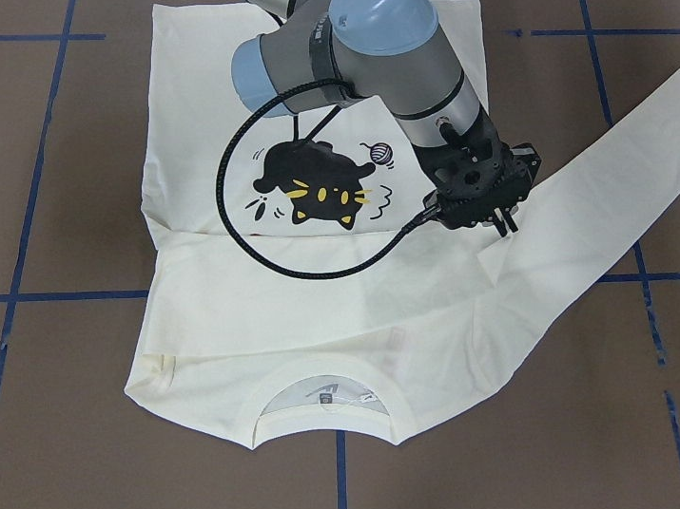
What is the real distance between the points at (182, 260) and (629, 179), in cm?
61.3
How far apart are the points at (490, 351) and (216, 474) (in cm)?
34.8
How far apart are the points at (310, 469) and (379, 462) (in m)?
0.079
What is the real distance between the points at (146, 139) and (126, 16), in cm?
21.7
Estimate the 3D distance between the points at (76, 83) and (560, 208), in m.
0.704
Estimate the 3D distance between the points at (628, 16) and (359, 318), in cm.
65.0
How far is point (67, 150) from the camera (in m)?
0.895
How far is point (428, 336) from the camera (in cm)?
81.1
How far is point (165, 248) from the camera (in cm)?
82.6
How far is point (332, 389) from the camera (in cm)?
77.5
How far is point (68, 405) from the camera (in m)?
0.758
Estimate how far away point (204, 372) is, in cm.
78.1
